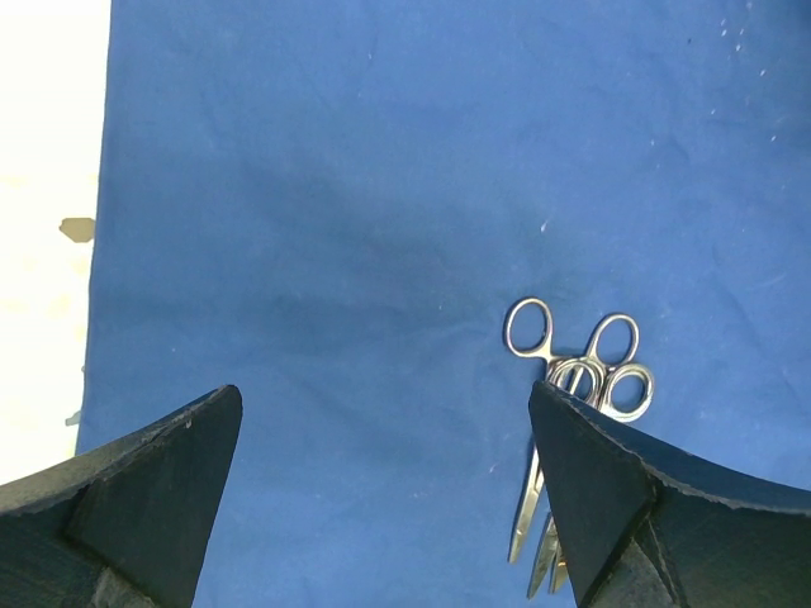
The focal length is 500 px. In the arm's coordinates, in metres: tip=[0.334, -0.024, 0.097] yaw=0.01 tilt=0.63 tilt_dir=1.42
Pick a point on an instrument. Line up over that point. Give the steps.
Instrument: pixel (564, 373)
Going straight down, the gripper lands at: (372, 324)
Offset right in the picture ≈ 0.093 m
Offset up in the picture ≈ -0.026 m
Picture right, in the arm's axes = (cos(yaw), sin(yaw)) = (cos(0.01), sin(0.01)) = (1.000, 0.010)
Picture up, in the arm's axes = (-sin(yaw), cos(yaw)) = (-0.010, 1.000)
Move = offset right × picture right + offset up × picture up = 0.093 × (1.000, 0.010) + (-0.026) × (-0.010, 1.000) = (0.093, -0.025) m
New position = tip + move = (0.334, -0.024) + (0.093, -0.025) = (0.427, -0.049) m
Distance to move = √(0.093² + (-0.025)²) = 0.096 m
Lined up before moving (within 0.02 m)? 0.096 ≥ 0.02, so no
